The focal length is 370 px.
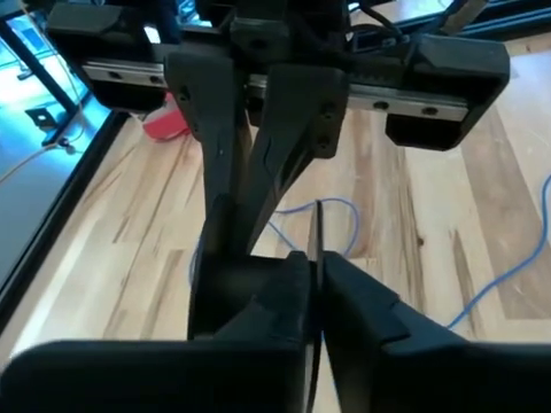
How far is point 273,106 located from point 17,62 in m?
4.551

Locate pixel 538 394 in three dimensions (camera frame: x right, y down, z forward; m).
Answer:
(0.025, 0.018, 0.035)

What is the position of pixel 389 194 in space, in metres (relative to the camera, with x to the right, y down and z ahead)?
(0.112, -0.012, 0.366)

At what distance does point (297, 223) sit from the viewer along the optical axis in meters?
0.378

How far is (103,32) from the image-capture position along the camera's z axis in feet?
0.490

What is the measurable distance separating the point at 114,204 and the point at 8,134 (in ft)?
10.505

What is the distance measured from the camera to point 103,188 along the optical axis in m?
0.526

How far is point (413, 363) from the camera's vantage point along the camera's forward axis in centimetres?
4.6

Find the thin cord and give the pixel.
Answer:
(316, 248)

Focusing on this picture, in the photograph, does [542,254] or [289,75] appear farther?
[542,254]

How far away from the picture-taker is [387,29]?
1.677 feet

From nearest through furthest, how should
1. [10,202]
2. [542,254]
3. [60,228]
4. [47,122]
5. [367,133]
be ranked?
1. [542,254]
2. [367,133]
3. [60,228]
4. [10,202]
5. [47,122]

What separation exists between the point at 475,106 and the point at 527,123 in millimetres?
286

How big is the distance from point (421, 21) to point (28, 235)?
2144mm

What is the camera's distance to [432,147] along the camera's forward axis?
0.177m

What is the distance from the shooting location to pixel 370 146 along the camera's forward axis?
1.370ft

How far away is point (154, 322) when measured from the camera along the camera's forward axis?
353 mm

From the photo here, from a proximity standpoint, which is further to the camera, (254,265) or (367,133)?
(367,133)
